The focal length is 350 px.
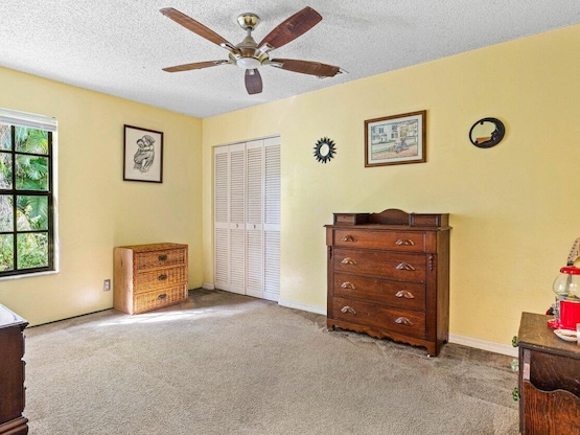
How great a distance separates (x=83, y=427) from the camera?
176cm

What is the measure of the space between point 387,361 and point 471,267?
41.2 inches

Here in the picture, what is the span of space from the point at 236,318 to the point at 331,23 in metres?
2.75

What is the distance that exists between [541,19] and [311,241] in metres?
2.57

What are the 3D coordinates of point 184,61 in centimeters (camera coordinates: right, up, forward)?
(-90, 133, 291)

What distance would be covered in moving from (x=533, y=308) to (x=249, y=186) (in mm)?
3107

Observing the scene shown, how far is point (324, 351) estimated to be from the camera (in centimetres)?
272

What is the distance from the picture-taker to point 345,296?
309cm

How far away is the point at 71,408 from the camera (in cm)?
192

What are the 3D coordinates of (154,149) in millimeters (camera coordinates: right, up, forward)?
(-1683, 847, 4229)

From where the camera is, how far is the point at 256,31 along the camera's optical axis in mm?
2431

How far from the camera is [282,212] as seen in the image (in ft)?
13.2

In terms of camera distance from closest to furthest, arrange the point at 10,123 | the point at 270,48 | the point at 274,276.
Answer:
1. the point at 270,48
2. the point at 10,123
3. the point at 274,276

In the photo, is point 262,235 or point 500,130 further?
point 262,235

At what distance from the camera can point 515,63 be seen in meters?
2.64

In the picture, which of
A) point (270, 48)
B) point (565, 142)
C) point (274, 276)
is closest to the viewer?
point (270, 48)

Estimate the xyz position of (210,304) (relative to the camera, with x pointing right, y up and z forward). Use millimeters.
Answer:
(-928, -1016, 4012)

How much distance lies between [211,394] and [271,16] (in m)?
2.40

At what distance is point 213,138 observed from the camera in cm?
473

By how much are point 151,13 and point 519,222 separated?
2968 mm

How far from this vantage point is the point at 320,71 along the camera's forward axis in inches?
95.2

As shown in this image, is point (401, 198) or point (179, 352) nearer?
point (179, 352)

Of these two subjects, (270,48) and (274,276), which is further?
(274,276)
